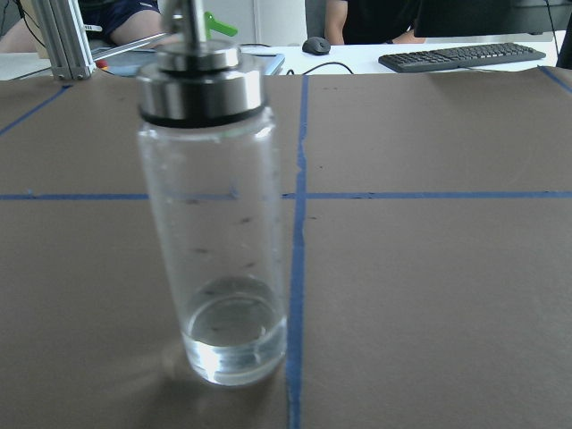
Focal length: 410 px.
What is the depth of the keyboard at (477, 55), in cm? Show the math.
Physical size ~ 43.7 cm
Edge pixels: (383, 65), (535, 50)
Size in the image = sqrt((535 - 383)**2 + (65 - 50)**2) = 153 px
Depth = focal length * physical size / size in the image = 410 * 43.7 / 153 = 117.1 cm
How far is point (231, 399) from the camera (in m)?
0.224
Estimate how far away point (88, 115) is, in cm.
58.6
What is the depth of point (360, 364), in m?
0.240
